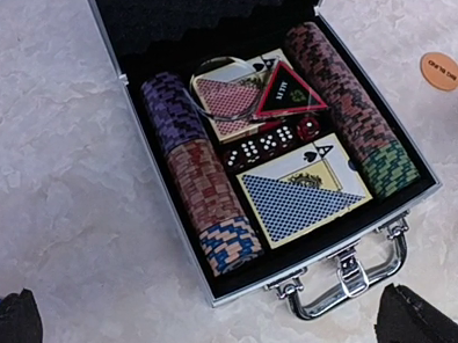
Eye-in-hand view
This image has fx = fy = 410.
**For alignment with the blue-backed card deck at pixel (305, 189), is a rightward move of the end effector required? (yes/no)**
Yes

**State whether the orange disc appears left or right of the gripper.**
Right

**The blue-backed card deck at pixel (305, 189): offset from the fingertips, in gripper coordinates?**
Right by 3.1 inches / down by 3.8 inches / forward by 7.3 inches

